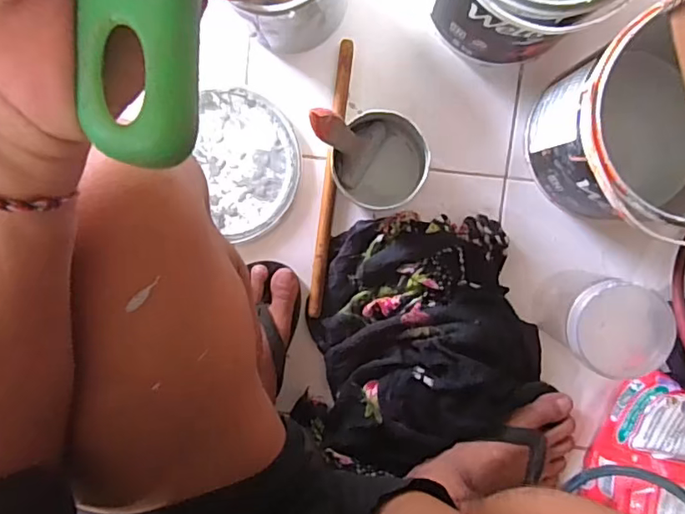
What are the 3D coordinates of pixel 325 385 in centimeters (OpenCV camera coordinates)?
(-1.9, 14.9, 62.0)

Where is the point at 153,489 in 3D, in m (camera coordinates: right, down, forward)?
(-0.111, 0.136, 0.313)

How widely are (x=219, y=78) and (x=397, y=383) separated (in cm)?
38.6

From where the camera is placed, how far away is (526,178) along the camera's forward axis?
23.31 inches

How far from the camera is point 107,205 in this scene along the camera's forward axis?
0.703 feet

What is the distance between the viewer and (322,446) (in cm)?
60.0

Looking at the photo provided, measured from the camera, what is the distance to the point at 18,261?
0.17m

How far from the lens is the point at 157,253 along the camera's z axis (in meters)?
0.23

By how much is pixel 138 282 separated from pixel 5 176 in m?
0.09

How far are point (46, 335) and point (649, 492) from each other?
57.9 cm

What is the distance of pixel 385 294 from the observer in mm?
591

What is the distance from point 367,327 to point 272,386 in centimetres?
12.0

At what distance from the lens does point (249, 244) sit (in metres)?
0.61

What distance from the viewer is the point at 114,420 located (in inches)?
10.31

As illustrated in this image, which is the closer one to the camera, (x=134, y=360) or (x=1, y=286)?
(x=1, y=286)

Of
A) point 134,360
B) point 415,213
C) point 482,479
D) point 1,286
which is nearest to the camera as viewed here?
point 1,286

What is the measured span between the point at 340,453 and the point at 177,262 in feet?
1.43

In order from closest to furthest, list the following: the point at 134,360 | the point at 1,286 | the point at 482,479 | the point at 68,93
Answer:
1. the point at 68,93
2. the point at 1,286
3. the point at 134,360
4. the point at 482,479

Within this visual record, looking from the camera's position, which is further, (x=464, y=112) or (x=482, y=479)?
(x=464, y=112)

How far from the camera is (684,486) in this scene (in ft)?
1.71

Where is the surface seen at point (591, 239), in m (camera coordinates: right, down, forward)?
(0.279, -0.019, 0.596)

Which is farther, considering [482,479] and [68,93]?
[482,479]

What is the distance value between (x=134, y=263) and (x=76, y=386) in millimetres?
70
